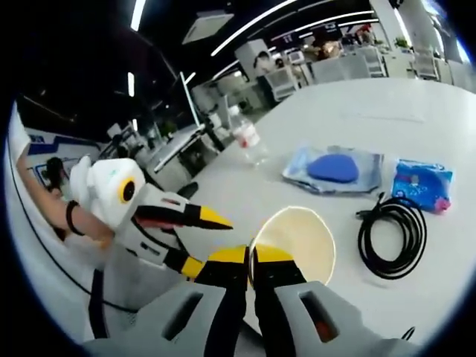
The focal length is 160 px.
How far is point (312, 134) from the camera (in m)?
0.43
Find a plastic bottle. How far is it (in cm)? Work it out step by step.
Position in the image: (243, 130)
Opposite edges: (236, 140), (255, 129)
Apparent size = sqrt((255 - 236)^2 + (140 - 129)^2) = 22 px
Actual size ≈ 5.7 cm
Distance = focal length * actual size / apparent size = 160 * 5.7 / 22 = 41.5 cm
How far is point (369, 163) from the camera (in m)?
0.23
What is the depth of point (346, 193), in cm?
23.0
